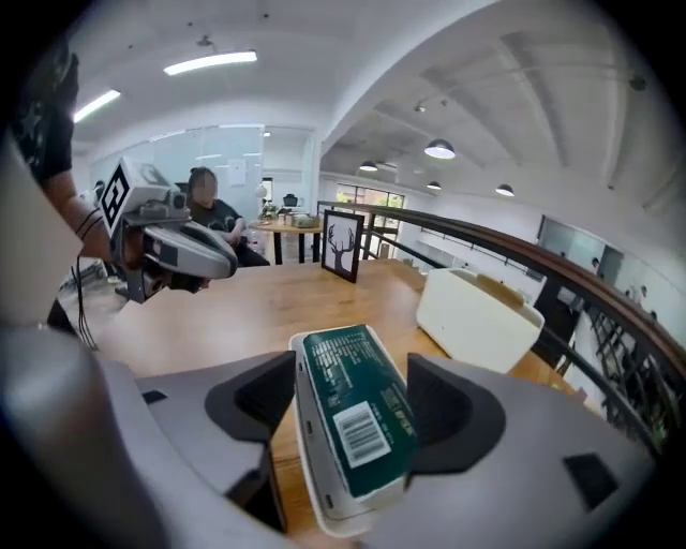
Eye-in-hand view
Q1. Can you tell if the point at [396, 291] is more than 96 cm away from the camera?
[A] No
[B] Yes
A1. [A] No

